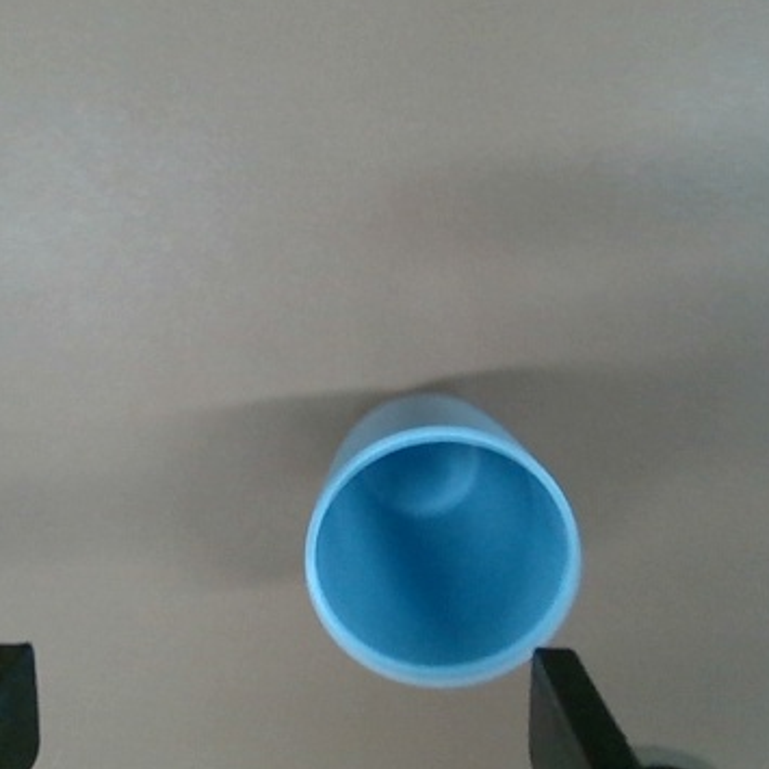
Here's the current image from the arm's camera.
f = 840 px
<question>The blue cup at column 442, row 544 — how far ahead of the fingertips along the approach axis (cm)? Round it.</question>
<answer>To be level with the blue cup at column 442, row 544, the gripper must still advance 15 cm.</answer>
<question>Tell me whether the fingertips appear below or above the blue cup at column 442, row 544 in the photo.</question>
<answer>The fingertips appear below the blue cup at column 442, row 544 in the photo.</answer>
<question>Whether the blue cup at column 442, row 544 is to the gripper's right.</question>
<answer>yes</answer>
